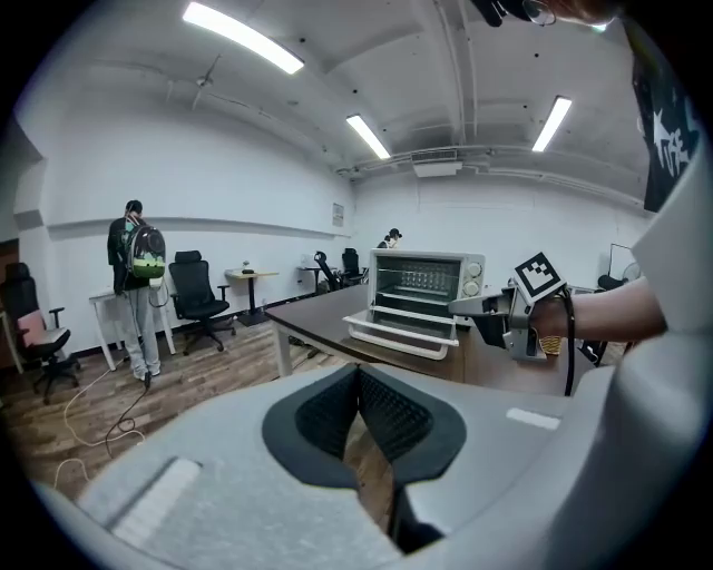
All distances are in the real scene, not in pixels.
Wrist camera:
I want to know how far the point at <326, 245> is from the point at <464, 363>. 3.78 meters.
Depth estimate for the point at <464, 363>, please. 0.35 meters.
6.1 meters: is the point at <326, 245> farther than that from the camera? No.
From this vantage point, how far off is the point at <374, 278>? 0.68 meters.
So how far is the point at <496, 322> from the point at <421, 188>? 4.28 meters.
Estimate the distance from the camera to the point at <421, 188>. 3.54 meters.
Tell me the distance from the viewpoint to the point at <319, 364>. 1.45 meters.
